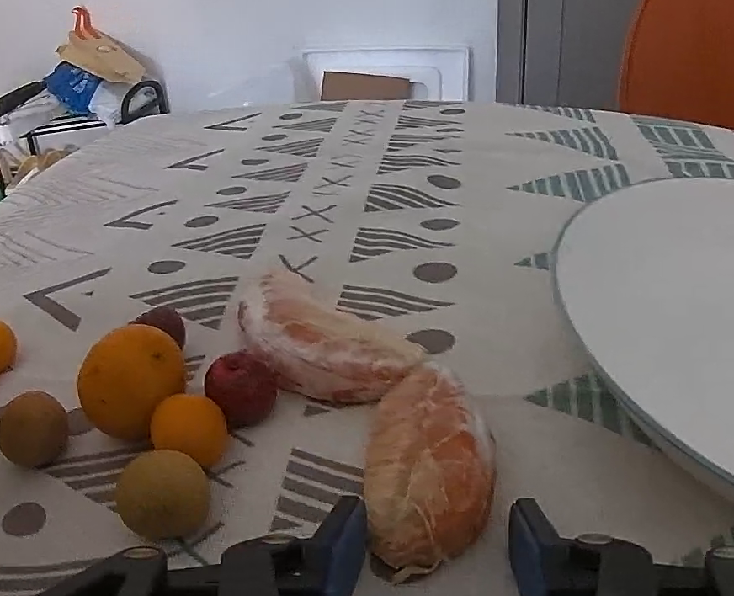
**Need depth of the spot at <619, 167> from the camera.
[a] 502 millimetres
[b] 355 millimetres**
b

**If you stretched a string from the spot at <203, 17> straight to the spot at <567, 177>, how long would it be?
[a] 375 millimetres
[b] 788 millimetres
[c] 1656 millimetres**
c

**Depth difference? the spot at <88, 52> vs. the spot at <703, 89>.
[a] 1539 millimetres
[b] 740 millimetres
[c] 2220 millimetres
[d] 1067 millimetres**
d

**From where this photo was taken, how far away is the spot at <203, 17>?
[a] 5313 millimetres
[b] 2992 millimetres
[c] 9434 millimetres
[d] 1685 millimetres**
d

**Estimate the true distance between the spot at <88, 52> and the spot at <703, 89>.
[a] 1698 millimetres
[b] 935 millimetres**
a

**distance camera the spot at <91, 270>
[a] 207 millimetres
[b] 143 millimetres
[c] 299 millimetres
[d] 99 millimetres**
c

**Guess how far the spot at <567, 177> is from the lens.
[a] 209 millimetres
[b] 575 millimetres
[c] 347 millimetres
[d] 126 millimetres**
c

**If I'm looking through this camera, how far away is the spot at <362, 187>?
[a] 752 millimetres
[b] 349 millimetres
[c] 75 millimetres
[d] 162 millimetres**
b

